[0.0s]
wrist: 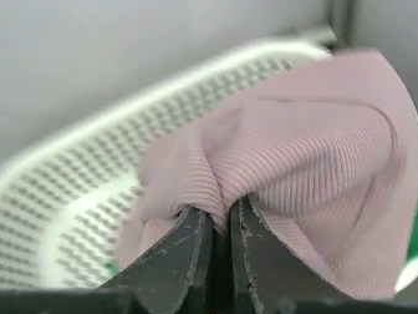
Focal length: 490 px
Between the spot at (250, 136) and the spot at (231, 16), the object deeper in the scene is the spot at (231, 16).
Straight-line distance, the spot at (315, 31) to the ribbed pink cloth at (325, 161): 438 millimetres.
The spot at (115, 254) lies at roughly 464 millimetres from the camera.
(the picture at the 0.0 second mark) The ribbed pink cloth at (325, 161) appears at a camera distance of 136 millimetres.
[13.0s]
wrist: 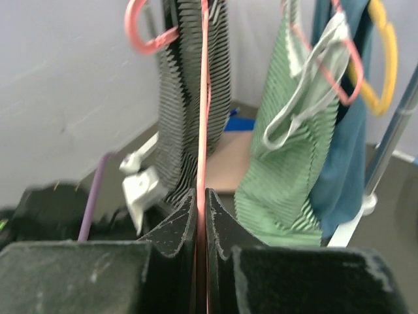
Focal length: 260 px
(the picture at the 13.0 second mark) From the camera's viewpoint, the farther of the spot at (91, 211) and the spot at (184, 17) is the spot at (184, 17).
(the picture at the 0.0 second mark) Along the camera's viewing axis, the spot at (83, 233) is 485 millimetres out.
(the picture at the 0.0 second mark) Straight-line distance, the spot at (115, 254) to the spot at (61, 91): 164 millimetres.
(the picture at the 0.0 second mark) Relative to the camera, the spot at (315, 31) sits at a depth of 540 millimetres.
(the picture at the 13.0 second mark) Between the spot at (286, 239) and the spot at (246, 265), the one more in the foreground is the spot at (246, 265).
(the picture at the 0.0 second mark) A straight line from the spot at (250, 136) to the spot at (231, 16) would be 373 millimetres long.
